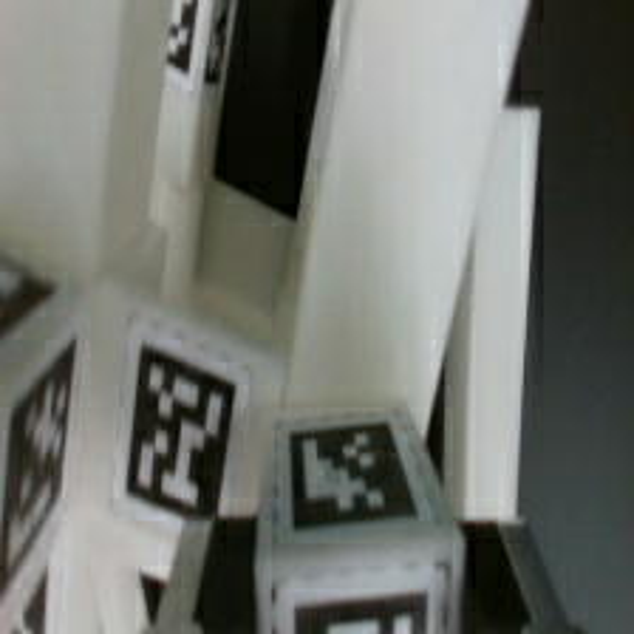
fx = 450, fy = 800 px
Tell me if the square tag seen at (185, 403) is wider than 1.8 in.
No

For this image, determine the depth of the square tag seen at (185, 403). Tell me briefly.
Depth: 3.7 in.

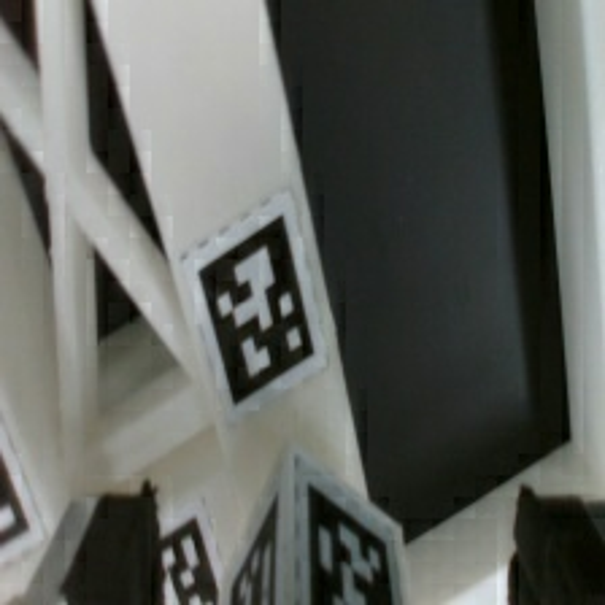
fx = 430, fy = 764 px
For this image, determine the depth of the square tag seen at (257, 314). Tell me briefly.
Depth: 3.8 in.

